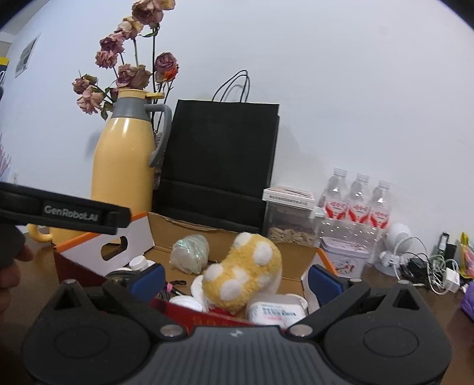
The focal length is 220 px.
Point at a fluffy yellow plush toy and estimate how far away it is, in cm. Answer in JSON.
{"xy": [251, 269], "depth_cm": 22.5}
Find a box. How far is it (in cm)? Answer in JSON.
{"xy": [83, 258], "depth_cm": 22.4}
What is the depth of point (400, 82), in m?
0.411
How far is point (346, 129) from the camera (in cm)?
48.3
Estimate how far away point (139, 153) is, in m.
0.372
